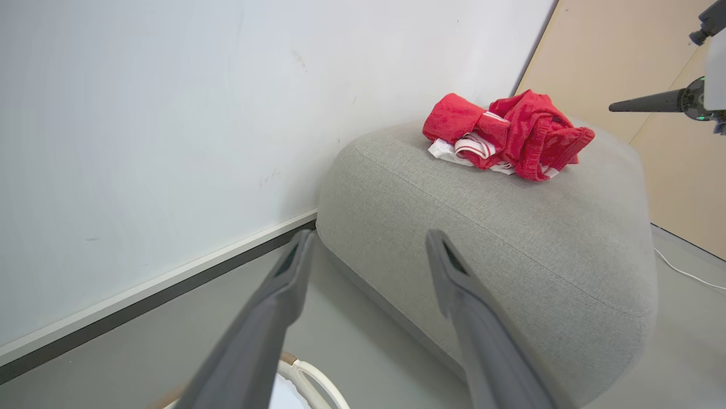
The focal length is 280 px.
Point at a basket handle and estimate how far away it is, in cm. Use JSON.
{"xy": [300, 375], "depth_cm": 36.8}
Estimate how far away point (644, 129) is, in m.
1.09
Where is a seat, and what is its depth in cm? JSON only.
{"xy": [510, 239], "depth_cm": 37.9}
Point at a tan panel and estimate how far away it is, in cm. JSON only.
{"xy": [624, 51], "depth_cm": 107.1}
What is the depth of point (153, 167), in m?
0.40
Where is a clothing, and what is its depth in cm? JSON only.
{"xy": [505, 133], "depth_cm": 42.2}
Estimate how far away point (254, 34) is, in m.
0.41
